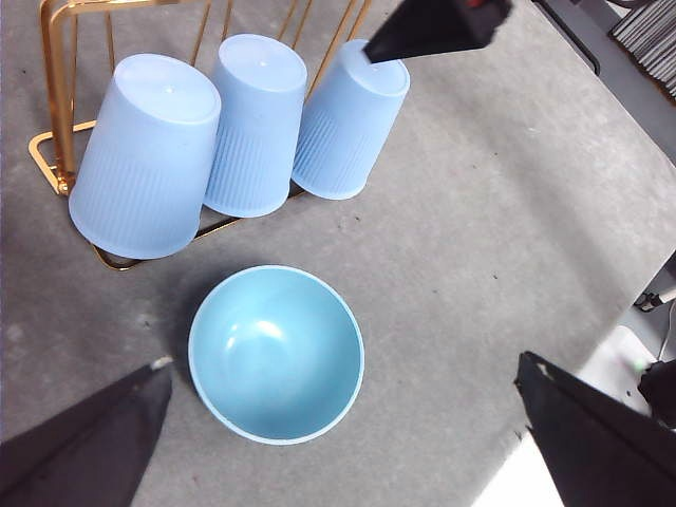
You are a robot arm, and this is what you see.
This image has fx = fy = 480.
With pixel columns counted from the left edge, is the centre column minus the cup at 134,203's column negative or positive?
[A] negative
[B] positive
B

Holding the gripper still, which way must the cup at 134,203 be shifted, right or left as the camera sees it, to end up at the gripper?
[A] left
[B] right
B

